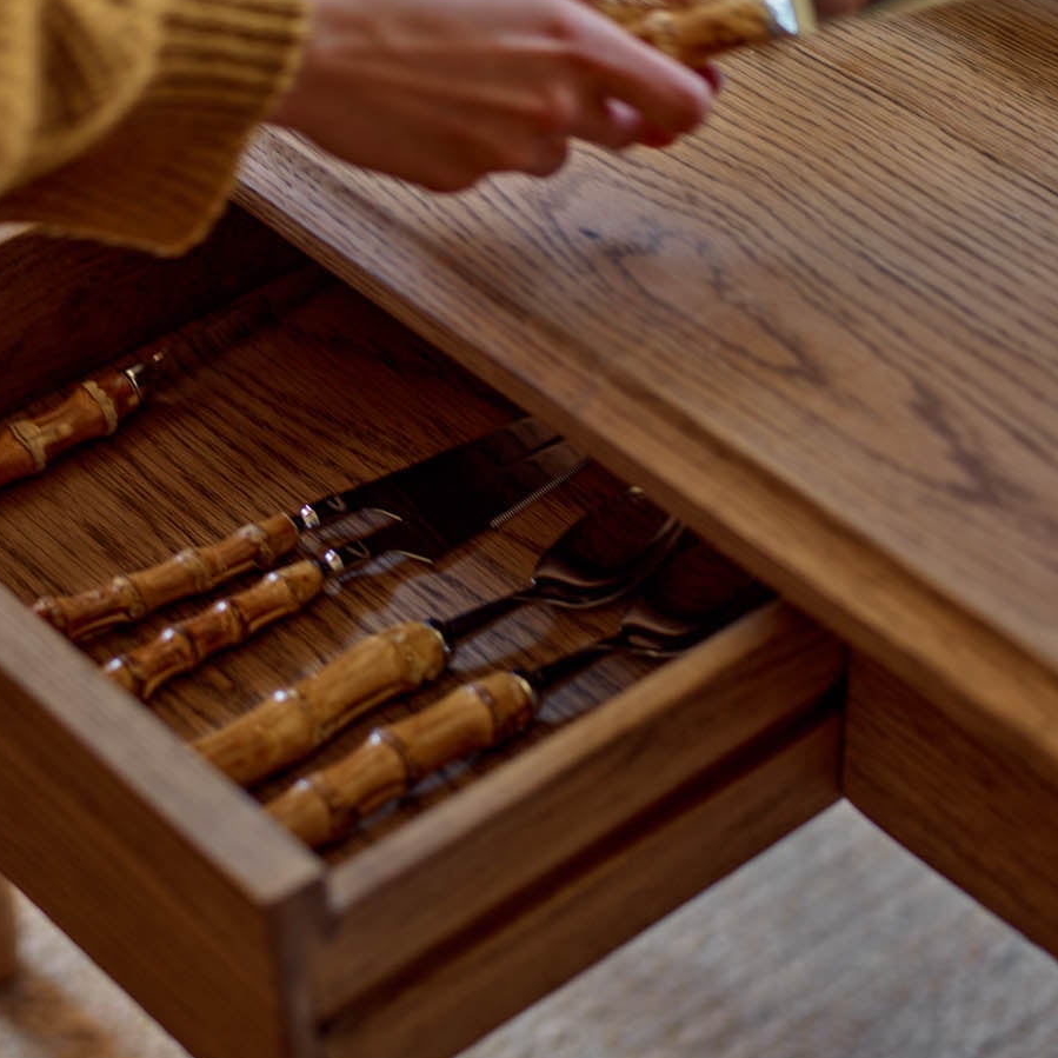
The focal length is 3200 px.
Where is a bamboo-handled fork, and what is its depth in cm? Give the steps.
Position in the image: (483, 717)
Endpoints: (277, 818), (762, 586)
Size in the image = √((762 − 277)² + (818 − 586)²) = 538 px
Physical size ≈ 17.9 cm
Distance = focal length × physical size / size in the image = 3200 × 17.9 / 538 = 106.5 cm
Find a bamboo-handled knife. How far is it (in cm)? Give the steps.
Position in the image: (323, 530)
Endpoints: (48, 623), (559, 445)
Size in the image = √((559 − 48)² + (623 − 445)²) = 541 px
Physical size ≈ 19.9 cm
Distance = focal length × physical size / size in the image = 3200 × 19.9 / 541 = 117.7 cm
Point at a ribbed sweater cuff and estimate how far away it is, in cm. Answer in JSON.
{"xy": [187, 101], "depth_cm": 102.7}
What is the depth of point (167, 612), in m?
1.163
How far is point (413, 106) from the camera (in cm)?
106.0
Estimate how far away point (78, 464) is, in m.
1.234
